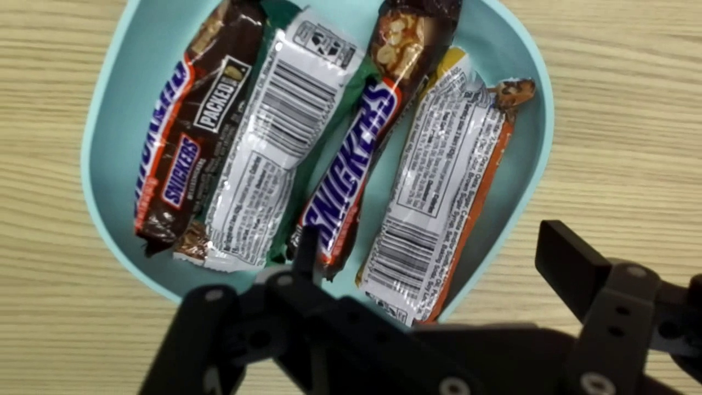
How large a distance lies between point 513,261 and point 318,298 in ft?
0.507

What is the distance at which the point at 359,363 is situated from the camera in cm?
8.1

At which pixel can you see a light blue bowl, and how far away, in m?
(90,148), 0.172 m

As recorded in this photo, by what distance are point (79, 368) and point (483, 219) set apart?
246 millimetres

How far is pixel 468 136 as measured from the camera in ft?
0.552

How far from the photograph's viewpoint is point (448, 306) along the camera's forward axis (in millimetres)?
192

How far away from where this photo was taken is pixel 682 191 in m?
0.212

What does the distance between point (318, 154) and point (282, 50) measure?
4.7cm

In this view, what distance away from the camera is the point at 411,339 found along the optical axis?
0.266 ft

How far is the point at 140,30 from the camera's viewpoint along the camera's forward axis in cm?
16.5

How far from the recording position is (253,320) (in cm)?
10.2

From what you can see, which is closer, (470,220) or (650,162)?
(470,220)

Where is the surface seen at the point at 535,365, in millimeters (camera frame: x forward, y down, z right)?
(81, 35, 37)

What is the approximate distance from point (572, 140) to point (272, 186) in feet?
0.498

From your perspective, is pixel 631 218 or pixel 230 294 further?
pixel 631 218

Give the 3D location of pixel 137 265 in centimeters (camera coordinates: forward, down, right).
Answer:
(18.6, 3.4, -10.1)

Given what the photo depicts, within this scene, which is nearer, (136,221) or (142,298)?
(136,221)

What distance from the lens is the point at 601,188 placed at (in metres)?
0.211
